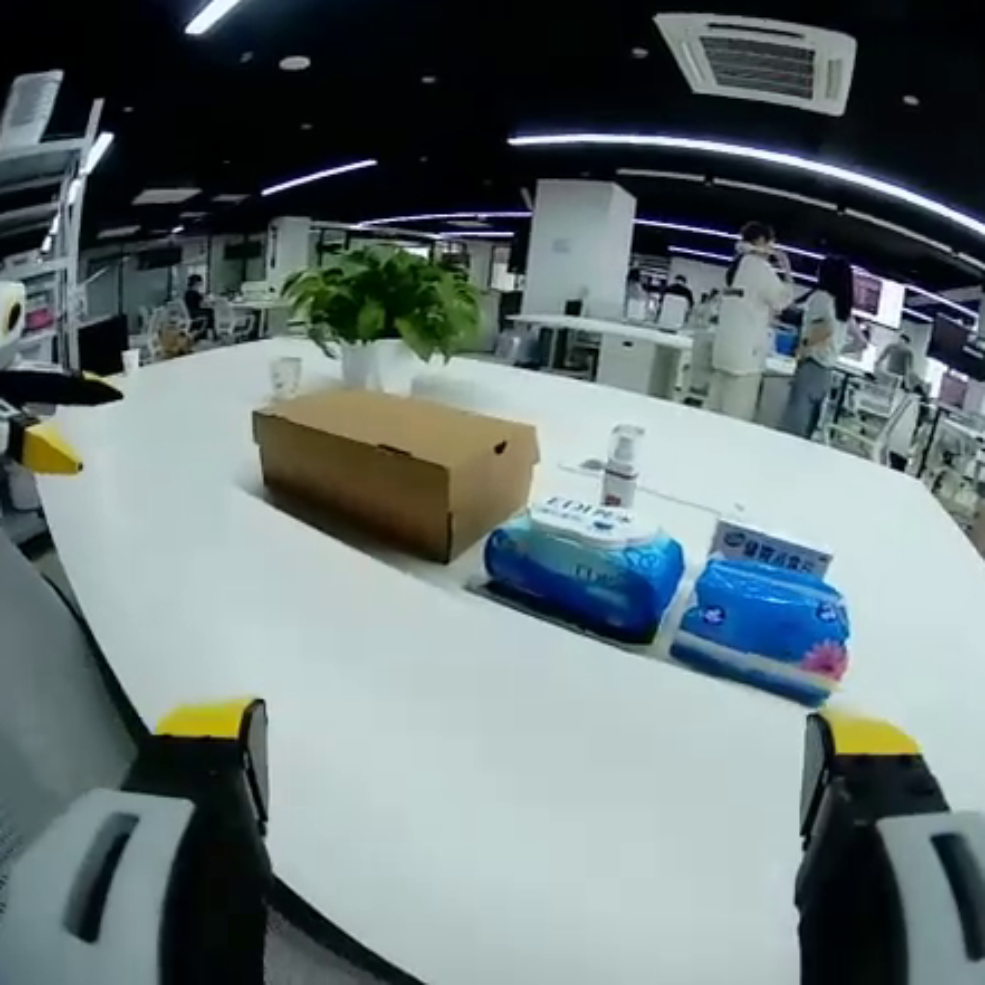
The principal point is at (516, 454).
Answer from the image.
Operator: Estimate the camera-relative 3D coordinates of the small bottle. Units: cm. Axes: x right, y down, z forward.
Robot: (7.8, -1.7, 42.2)
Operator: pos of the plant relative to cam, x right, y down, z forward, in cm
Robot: (-26.3, -34.5, 74.0)
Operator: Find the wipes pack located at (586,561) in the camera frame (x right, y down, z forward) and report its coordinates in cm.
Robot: (3.8, 5.2, 34.1)
